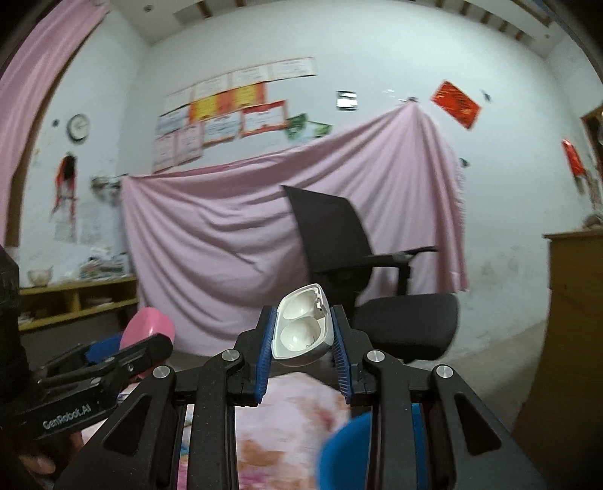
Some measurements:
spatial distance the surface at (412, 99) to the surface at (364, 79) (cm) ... 32
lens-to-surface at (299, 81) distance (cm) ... 115
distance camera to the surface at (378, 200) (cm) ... 107
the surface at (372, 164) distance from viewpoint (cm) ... 107
